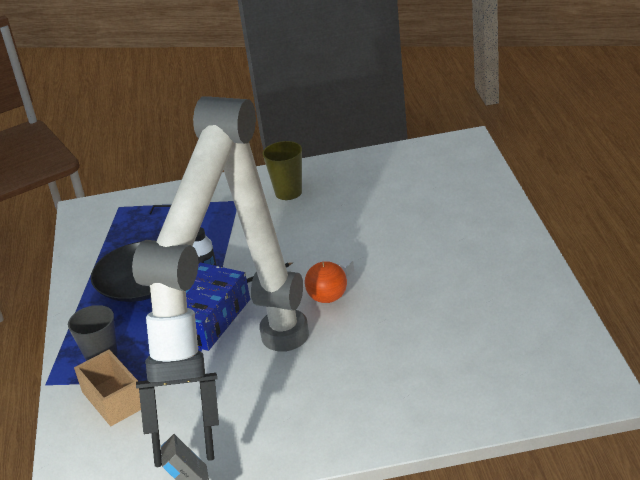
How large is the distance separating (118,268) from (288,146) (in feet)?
1.482

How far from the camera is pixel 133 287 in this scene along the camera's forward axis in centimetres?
206.2

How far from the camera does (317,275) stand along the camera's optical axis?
1922mm

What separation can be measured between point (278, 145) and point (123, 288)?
46.5 cm

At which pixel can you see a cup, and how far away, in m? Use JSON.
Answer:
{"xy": [94, 330], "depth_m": 1.910}

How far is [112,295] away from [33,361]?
4.720 ft

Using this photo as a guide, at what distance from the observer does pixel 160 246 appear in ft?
4.898

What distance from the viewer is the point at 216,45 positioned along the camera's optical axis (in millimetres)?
5140

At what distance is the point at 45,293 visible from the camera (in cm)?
364.1

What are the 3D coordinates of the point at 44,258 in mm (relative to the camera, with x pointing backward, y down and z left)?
(-3817, 67, 999)

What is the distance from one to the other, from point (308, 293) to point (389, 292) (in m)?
0.153

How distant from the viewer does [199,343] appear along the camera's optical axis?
1.885 meters

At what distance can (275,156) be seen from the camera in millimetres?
2270

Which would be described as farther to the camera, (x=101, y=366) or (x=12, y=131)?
(x=12, y=131)

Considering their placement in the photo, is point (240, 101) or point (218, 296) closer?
point (240, 101)

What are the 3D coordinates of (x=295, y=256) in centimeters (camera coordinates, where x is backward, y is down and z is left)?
(-209.4, 3.3, 4.9)

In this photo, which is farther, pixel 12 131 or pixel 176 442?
pixel 12 131

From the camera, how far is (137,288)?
205.8cm
